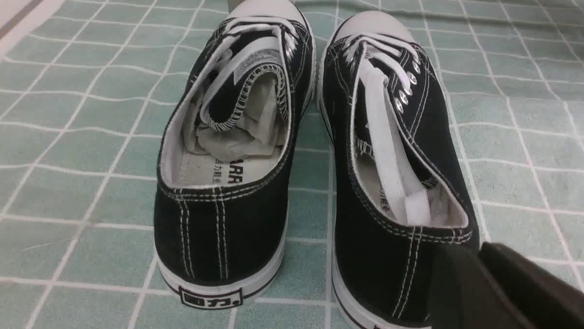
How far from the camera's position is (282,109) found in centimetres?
26.0

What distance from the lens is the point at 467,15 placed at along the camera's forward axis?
494 millimetres

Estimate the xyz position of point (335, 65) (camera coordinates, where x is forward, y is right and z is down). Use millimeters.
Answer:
(293, 29, -66)

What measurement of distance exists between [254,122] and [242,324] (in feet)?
0.381

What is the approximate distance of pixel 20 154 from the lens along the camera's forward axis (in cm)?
31.6

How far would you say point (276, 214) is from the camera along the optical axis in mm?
233

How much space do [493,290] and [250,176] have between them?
191 mm

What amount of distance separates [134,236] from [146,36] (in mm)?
238

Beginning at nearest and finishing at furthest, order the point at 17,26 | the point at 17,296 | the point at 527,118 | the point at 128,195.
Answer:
the point at 17,296, the point at 128,195, the point at 527,118, the point at 17,26

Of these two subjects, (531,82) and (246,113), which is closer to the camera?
(246,113)

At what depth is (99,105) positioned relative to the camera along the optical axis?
0.357m

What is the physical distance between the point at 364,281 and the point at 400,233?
1.51 inches

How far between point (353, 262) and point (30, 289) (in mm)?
179

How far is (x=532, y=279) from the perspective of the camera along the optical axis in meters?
0.094

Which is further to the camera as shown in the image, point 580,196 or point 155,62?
point 155,62

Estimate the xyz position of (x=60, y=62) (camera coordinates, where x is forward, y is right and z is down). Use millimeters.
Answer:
(398, -204, -90)

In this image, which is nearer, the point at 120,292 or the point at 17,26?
the point at 120,292

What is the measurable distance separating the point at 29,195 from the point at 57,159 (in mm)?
33

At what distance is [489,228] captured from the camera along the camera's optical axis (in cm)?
28.4

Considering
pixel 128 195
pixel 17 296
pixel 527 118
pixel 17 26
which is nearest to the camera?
pixel 17 296

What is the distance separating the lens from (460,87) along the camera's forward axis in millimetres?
392

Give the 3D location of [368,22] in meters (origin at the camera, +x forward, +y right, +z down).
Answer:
(0.336, 0.059, -0.108)

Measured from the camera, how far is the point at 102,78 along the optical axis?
0.382 m
